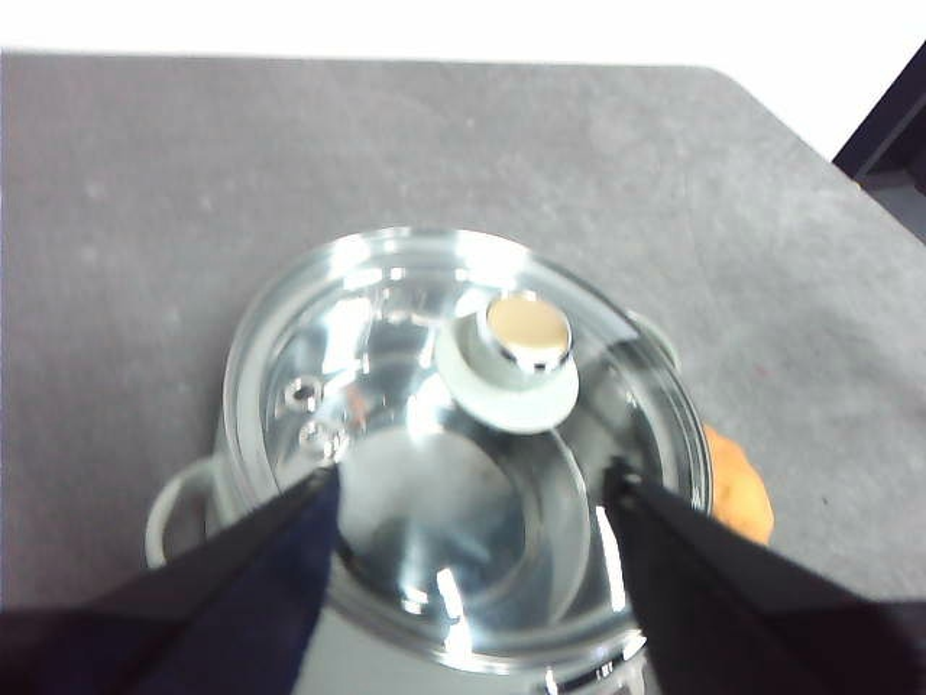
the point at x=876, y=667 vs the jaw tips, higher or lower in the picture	Lower
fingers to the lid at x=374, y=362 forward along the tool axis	25.7 centimetres
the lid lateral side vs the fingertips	Left
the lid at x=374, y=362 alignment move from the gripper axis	Left by 6.1 centimetres and down by 7.7 centimetres
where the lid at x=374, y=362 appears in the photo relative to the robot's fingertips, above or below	Above
